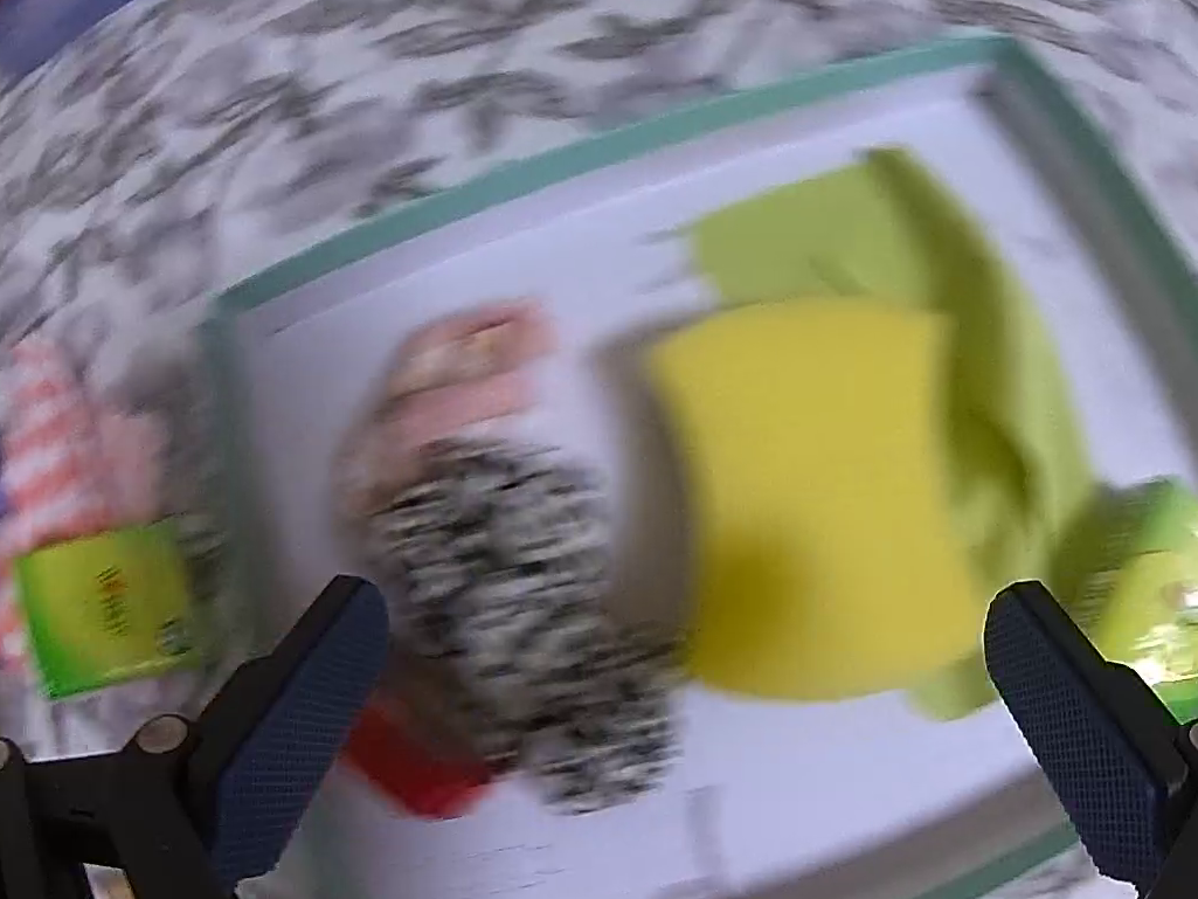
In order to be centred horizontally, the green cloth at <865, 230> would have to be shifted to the left.
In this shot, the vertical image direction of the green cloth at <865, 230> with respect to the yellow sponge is up.
